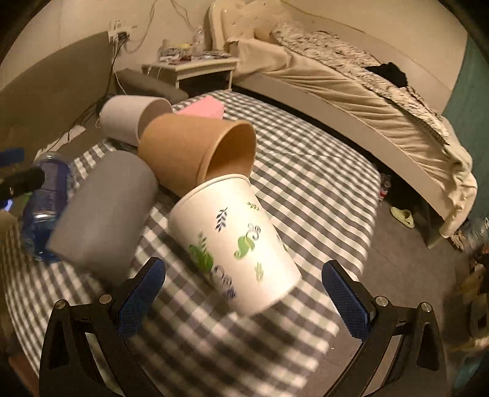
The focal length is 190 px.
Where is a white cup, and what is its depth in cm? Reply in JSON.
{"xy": [221, 223], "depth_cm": 10.7}
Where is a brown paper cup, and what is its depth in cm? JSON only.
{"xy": [187, 151], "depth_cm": 12.8}
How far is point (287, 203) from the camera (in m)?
0.206
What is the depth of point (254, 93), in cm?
123.6
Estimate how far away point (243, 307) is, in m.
0.100
